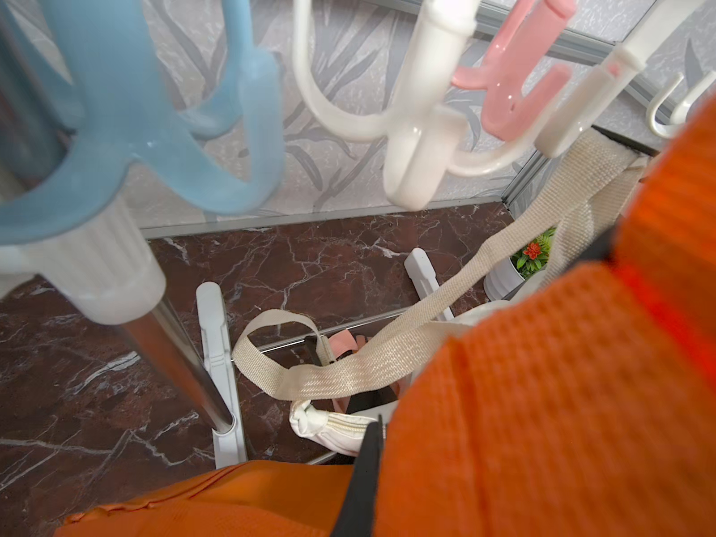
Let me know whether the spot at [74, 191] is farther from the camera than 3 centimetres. Yes.
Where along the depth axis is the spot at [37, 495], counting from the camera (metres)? ~0.355 metres.
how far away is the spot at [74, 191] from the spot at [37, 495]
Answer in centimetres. ~46.6 centimetres.
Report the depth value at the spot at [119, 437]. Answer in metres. ~0.394 metres.
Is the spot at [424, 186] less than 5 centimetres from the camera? No.
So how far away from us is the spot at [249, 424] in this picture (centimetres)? ~43.0 centimetres.
